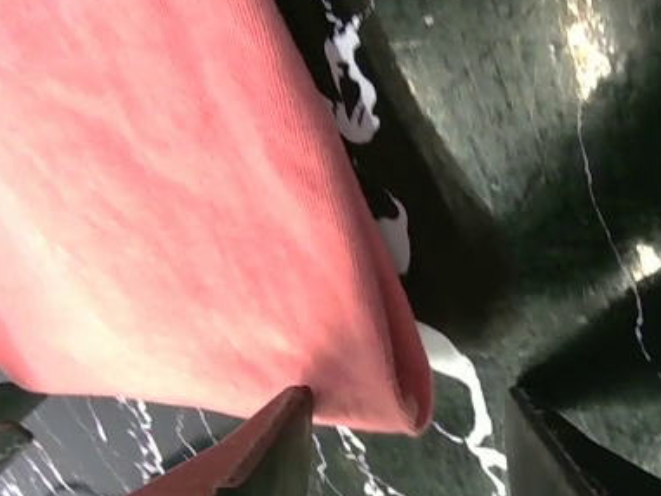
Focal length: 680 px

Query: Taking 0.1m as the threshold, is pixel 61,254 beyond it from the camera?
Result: yes
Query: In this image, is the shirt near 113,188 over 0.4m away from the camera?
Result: no
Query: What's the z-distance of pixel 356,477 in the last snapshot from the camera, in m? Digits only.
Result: 0.204
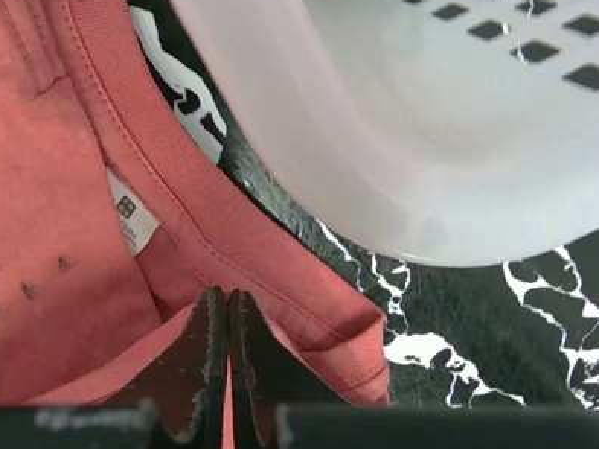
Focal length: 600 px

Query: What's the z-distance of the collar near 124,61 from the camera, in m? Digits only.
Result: 0.166
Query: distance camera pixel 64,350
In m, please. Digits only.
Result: 0.189
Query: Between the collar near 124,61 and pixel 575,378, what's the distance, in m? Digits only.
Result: 0.213
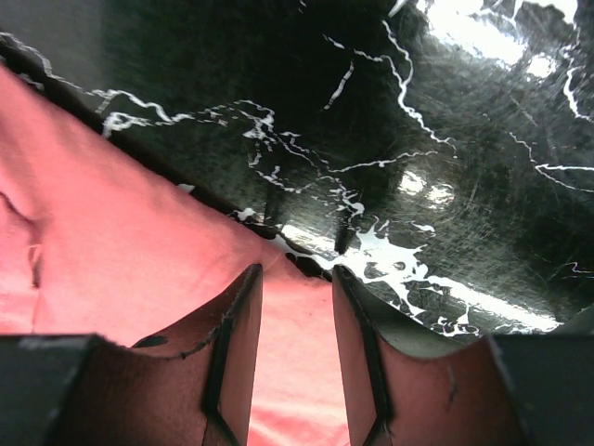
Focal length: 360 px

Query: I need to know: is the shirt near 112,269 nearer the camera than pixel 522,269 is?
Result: no
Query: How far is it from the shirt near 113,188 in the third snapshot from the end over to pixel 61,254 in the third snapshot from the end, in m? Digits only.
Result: 0.045
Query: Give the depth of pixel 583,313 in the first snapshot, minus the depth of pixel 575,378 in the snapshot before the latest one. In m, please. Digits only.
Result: -0.130
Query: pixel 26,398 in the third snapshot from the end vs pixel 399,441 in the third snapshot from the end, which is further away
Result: pixel 26,398 in the third snapshot from the end
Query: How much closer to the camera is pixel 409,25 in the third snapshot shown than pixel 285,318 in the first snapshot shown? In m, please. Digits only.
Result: 0.054
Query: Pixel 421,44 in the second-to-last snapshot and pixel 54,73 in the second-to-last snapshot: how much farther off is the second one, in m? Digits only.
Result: 0.041
